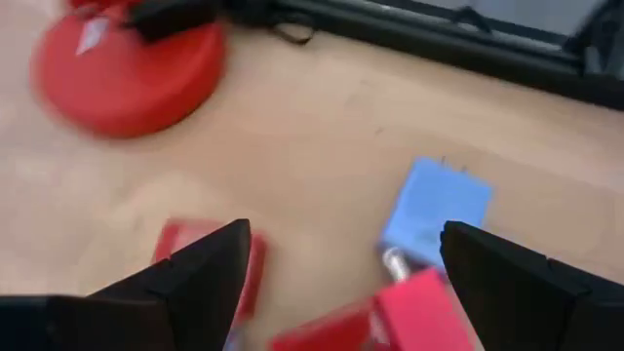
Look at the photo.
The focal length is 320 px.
For alignment with the red block @ x=255, y=269, how much vertical motion in the tool frame does the gripper need? Give it in inches. Use signs: + is up. Answer: -2.3
Operator question: is the red block @ x=255, y=269 on the right of the gripper? Return a boolean. Answer: false
The blue block @ x=434, y=209, left or right of the fingertips, and how much? Give it in inches. Use signs: + is right. Answer: +2.1
The red block @ x=255, y=269: still ahead of the fingertips after they advance 1 inch in the direction they face? Return a boolean. Answer: true
if the hand moves 1.6 inches straight ahead, does it still fall short of the blue block @ x=434, y=209
Return a boolean. Answer: true
